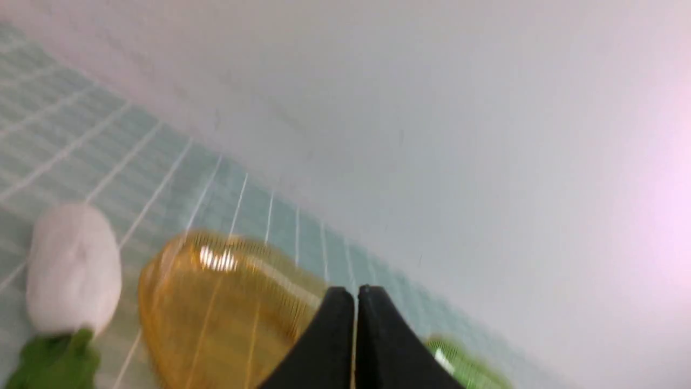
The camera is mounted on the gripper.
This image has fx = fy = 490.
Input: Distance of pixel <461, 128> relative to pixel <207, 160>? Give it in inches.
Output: 15.5
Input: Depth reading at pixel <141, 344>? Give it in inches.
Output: 14.2
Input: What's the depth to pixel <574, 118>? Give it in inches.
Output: 30.7
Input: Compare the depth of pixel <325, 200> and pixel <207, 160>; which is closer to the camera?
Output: pixel <207, 160>
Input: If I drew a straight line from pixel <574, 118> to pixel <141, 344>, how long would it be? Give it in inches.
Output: 27.6
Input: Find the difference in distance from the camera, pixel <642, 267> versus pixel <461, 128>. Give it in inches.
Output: 5.0
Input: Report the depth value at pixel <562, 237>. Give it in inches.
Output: 34.2
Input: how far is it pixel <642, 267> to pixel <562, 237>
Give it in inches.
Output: 7.0
